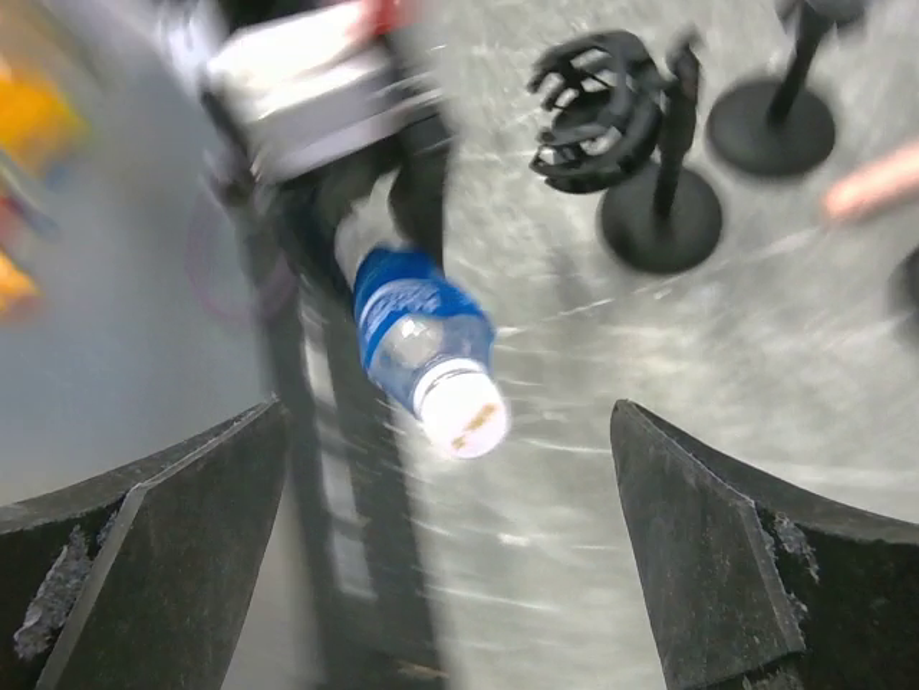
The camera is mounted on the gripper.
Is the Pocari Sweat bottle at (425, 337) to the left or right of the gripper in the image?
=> Left
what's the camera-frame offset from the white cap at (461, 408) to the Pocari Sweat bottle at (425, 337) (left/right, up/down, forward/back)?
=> 1.4cm left, 2.5cm up, 1.8cm forward
